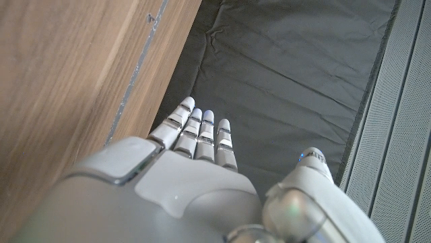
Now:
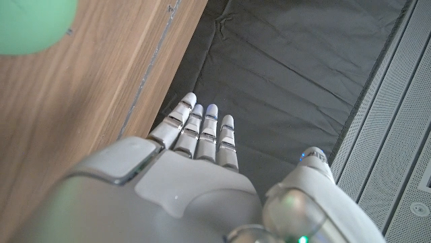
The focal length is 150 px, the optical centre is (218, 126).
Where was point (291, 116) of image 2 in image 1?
[294, 127]
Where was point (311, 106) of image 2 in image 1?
[314, 115]
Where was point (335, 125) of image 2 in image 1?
[341, 133]
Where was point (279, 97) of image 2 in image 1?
[279, 108]
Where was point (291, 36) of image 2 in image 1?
[285, 45]
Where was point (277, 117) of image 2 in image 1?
[280, 129]
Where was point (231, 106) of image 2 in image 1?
[229, 122]
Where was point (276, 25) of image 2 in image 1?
[269, 35]
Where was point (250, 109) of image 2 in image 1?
[250, 123]
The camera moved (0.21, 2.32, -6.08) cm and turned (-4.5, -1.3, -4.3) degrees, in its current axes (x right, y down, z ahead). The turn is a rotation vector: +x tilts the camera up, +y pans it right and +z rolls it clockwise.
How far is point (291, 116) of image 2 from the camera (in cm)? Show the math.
Same point in image 1: (294, 127)
Lens distortion: small
With the camera's turn undone = (294, 127) rotated by (4.5, 1.3, 4.3) degrees = (299, 121)
Parallax in x = 299 - 291 = 8 px, too small to triangulate
Depth: about 69.5 cm
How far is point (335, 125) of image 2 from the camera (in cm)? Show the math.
Same point in image 1: (341, 133)
Lens distortion: small
With the camera's turn undone = (341, 133) rotated by (4.5, 1.3, 4.3) degrees = (346, 131)
Parallax in x = 346 - 335 = 11 px
Pixels from centre = 346 - 218 = 128 px
Depth = (focal length * move right - pixels from centre * move ahead) / parallax = (150 * 0.21 - 128 * (-6.08)) / 11 = (31.5 - (-778.24)) / 11 = 809.74 / 11 = 73.6 cm
